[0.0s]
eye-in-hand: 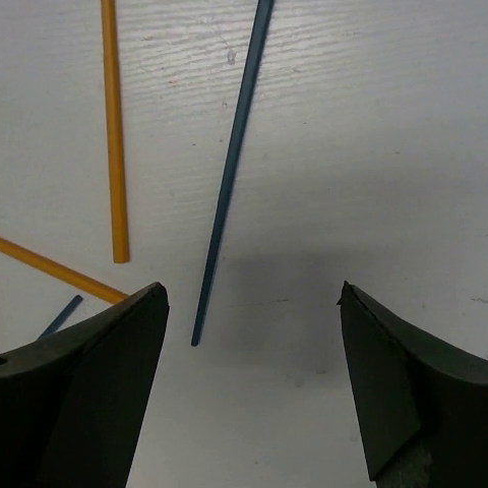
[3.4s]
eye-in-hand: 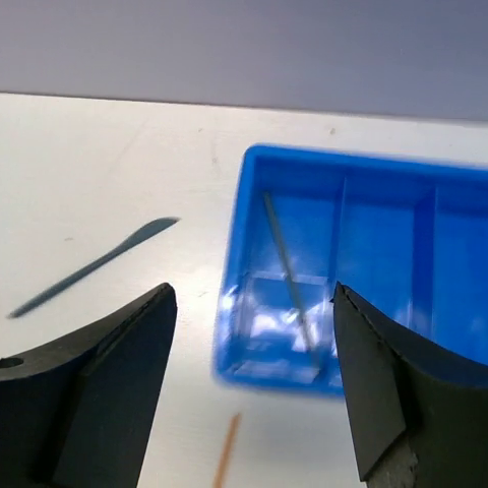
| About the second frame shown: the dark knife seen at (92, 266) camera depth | 41 cm. |
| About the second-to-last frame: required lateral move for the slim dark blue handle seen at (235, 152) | Left. |
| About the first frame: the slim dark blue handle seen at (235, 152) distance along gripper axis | 8 cm. |
